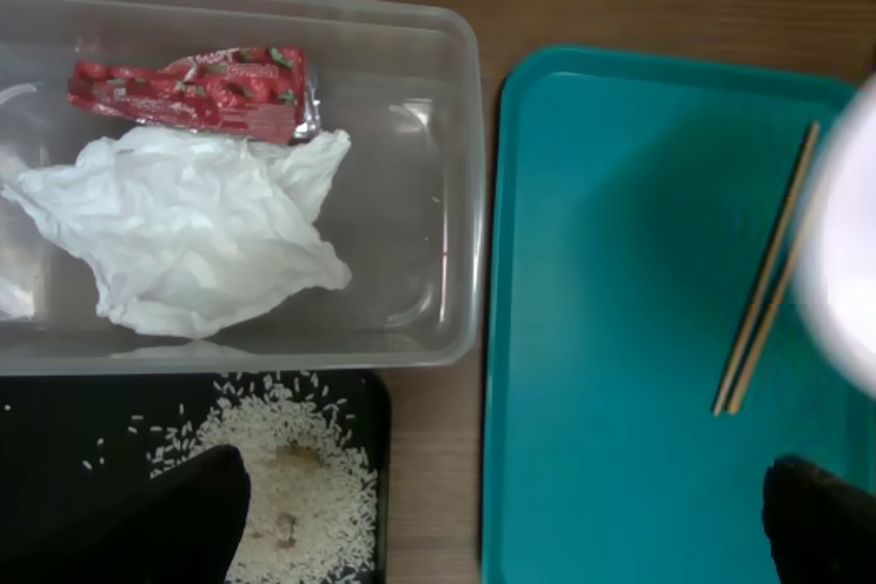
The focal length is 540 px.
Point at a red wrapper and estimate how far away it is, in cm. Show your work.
Location: (199, 85)
Edge pixels: (67, 95), (311, 95)
Size in the image = 311 - 67 = 244 px
Actual size ≈ 13.3 cm
Distance from the camera = focal length · actual size / size in the image = 540 · 13.3 / 244 = 29.4 cm
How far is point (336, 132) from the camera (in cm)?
34.2
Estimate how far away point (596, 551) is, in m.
0.390
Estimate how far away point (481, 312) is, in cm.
38.2
